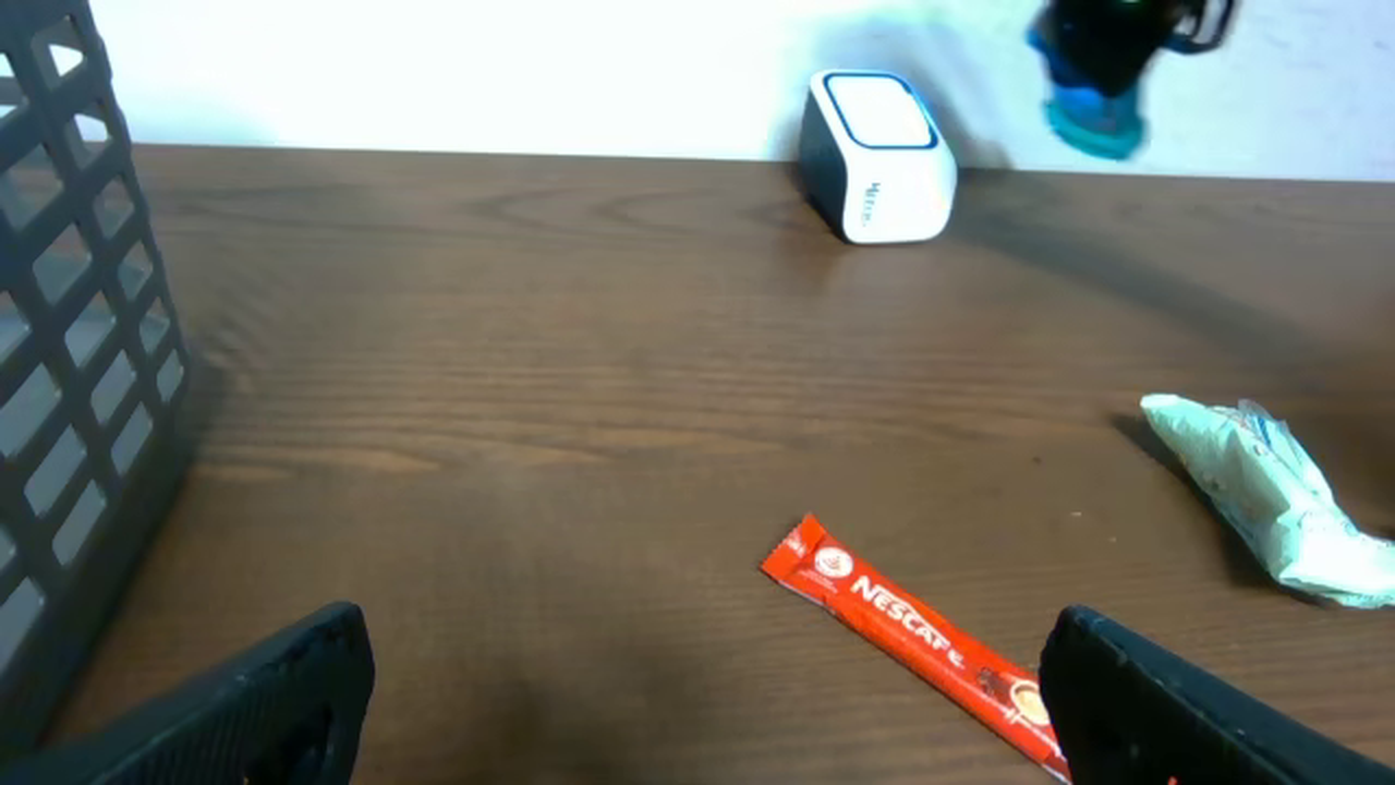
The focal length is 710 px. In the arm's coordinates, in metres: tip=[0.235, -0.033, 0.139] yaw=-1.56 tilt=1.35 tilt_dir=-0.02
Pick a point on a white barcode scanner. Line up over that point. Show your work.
White barcode scanner: pixel (879, 171)
Spot straight below the gripper: below the picture
Offset right in the picture ~ 0.132 m
Offset up in the picture ~ 0.421 m
Picture right, in the arm's axes = (cos(yaw), sin(yaw)) = (cos(-1.56), sin(-1.56)) = (0.011, -1.000)
Picture up, in the arm's axes = (-sin(yaw), cos(yaw)) = (1.000, 0.011)
Move = offset right * picture right + offset up * picture up = 0.132 * (0.011, -1.000) + 0.421 * (1.000, 0.011) = (0.422, -0.127) m
Target = tip + move = (0.235, -0.033) + (0.422, -0.127) = (0.657, -0.160) m
Distance to move = sqrt(0.422**2 + (-0.127)**2) = 0.441 m
Lined up already (within 0.02 m)? 0.441 >= 0.02, so no
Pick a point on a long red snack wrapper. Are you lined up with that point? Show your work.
Long red snack wrapper: pixel (816, 568)
Spot straight below the gripper: below the picture
Offset right in the picture ~ 0.060 m
Offset up in the picture ~ 0.121 m
Picture right, in the arm's axes = (cos(yaw), sin(yaw)) = (cos(-1.56), sin(-1.56)) = (0.011, -1.000)
Picture up, in the arm's axes = (-sin(yaw), cos(yaw)) = (1.000, 0.011)
Move = offset right * picture right + offset up * picture up = 0.060 * (0.011, -1.000) + 0.121 * (1.000, 0.011) = (0.122, -0.059) m
Target = tip + move = (0.235, -0.033) + (0.122, -0.059) = (0.357, -0.092) m
Distance to move = sqrt(0.122**2 + (-0.059)**2) = 0.136 m
Lined up (within 0.02 m)? 0.136 >= 0.02, so no
